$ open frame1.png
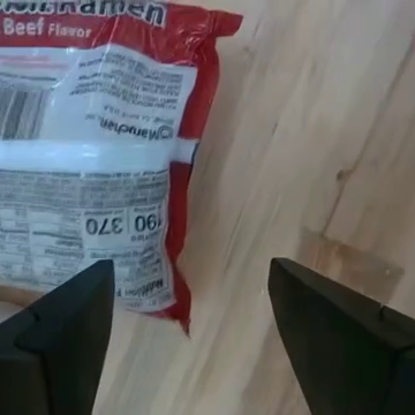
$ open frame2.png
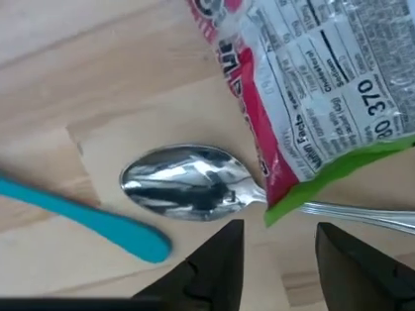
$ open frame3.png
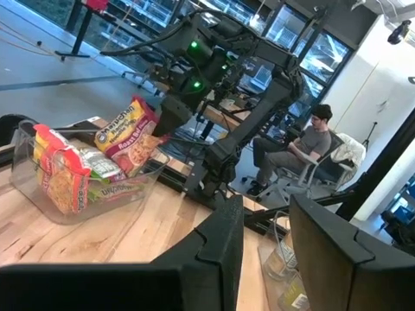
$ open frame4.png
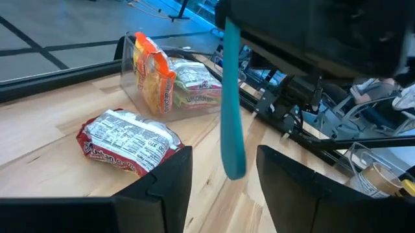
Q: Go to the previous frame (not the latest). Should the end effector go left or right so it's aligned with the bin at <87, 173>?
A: left
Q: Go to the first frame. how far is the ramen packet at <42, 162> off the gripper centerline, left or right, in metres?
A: left 0.050 meters
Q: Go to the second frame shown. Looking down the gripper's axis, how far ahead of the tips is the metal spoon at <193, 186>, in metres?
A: about 0.040 meters
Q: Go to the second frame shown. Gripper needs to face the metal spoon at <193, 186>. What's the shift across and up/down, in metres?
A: left 0.037 meters, up 0.002 meters
